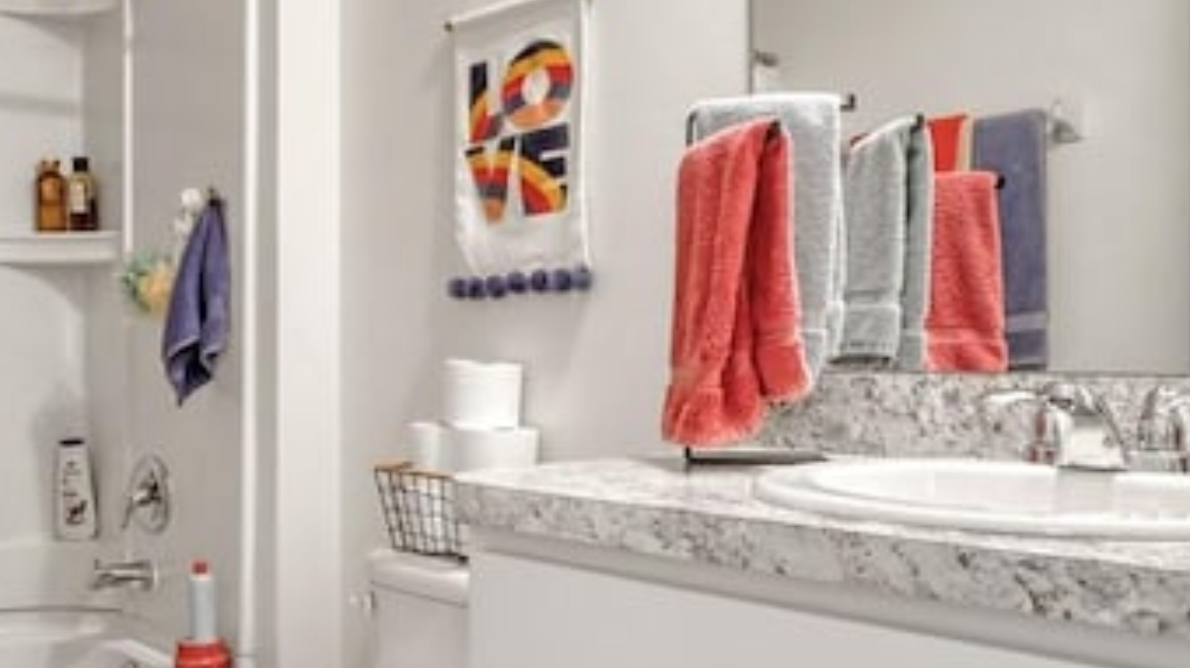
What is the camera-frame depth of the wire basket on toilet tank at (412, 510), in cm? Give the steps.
Edges: (412, 462), (412, 555)
Actual size across the line of sight ≈ 14.7 cm
Size in pixels = 555 - 462 = 93 px
Focal length ≈ 1200 px
Depth = focal length × actual size / size in pixels = 1200 × 14.7 / 93 = 189.7 cm
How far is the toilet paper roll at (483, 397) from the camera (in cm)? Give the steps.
Edges: (443, 393), (523, 393)
Actual size across the line of sight ≈ 13.0 cm
Size in pixels = 523 - 443 = 80 px
Depth = focal length × actual size / size in pixels = 1200 × 13.0 / 80 = 195.0 cm
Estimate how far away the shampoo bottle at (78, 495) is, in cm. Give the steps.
Edges: (72, 437), (77, 542)
Actual size across the line of sight ≈ 25.3 cm
Size in pixels = √((77 - 72)² + (542 - 437)²) = 105 px
Depth = focal length × actual size / size in pixels = 1200 × 25.3 / 105 = 289.1 cm
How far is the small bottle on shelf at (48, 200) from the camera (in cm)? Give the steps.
Edges: (51, 158), (51, 233)
Actual size across the line of sight ≈ 18.0 cm
Size in pixels = 233 - 158 = 75 px
Depth = focal length × actual size / size in pixels = 1200 × 18.0 / 75 = 288.0 cm
